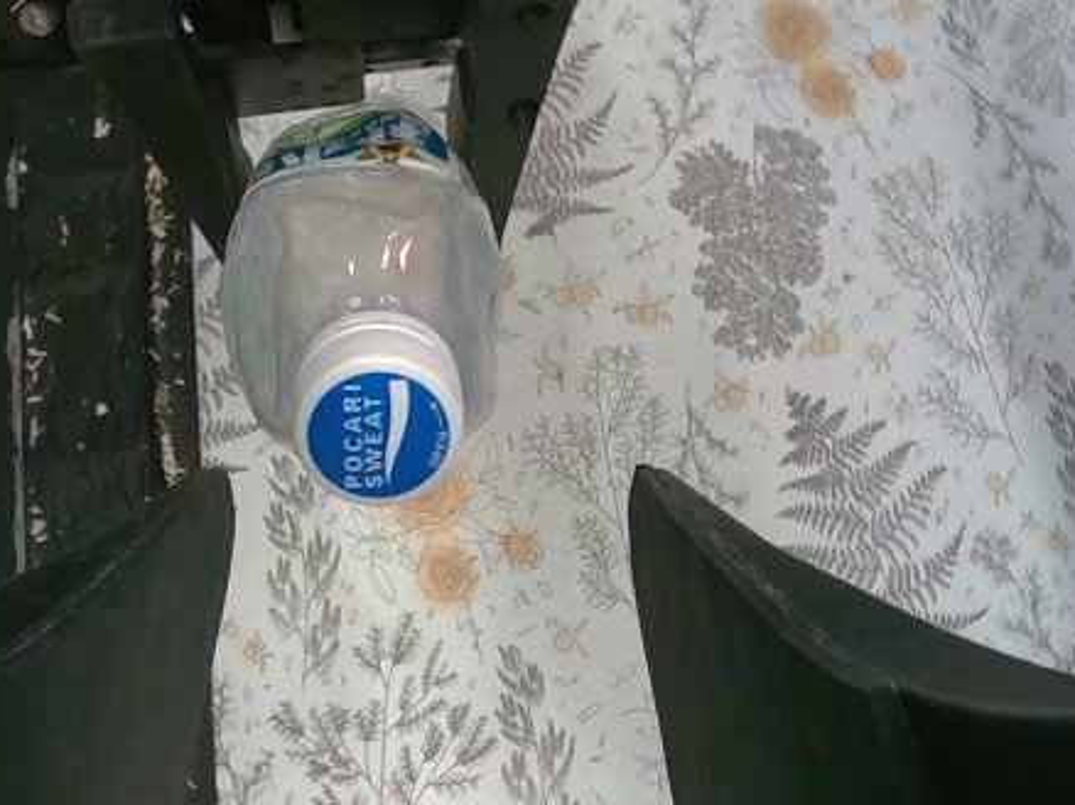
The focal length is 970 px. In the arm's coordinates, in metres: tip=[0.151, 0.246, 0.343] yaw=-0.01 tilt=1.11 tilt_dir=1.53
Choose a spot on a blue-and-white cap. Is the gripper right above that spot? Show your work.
Blue-and-white cap: pixel (381, 428)
Going straight down, the gripper lands at: (425, 500)
Offset right in the picture: about -0.007 m
Offset up in the picture: about 0.012 m
Picture right, in the arm's axes = (cos(yaw), sin(yaw)) = (cos(-0.01), sin(-0.01)) = (1.000, -0.010)
Picture up, in the arm's axes = (-sin(yaw), cos(yaw)) = (0.010, 1.000)
Move = offset right * picture right + offset up * picture up = -0.007 * (1.000, -0.010) + 0.012 * (0.010, 1.000) = (-0.007, 0.012) m
Target = tip + move = (0.151, 0.246) + (-0.007, 0.012) = (0.144, 0.258) m
Distance to move = sqrt((-0.007)^2 + 0.012^2) = 0.014 m
Lined up (within 0.02 m)? 0.014 < 0.02, so yes
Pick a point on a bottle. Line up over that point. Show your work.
Bottle: pixel (359, 278)
Going straight down, the gripper lands at: (425, 500)
Offset right in the picture: about -0.012 m
Offset up in the picture: about 0.043 m
Picture right, in the arm's axes = (cos(yaw), sin(yaw)) = (cos(-0.01), sin(-0.01)) = (1.000, -0.010)
Picture up, in the arm's axes = (-sin(yaw), cos(yaw)) = (0.010, 1.000)
Move = offset right * picture right + offset up * picture up = -0.012 * (1.000, -0.010) + 0.043 * (0.010, 1.000) = (-0.012, 0.043) m
Target = tip + move = (0.151, 0.246) + (-0.012, 0.043) = (0.139, 0.289) m
Distance to move = sqrt((-0.012)^2 + 0.043^2) = 0.045 m
Lined up to begin with (within 0.02 m)? 0.045 >= 0.02, so no
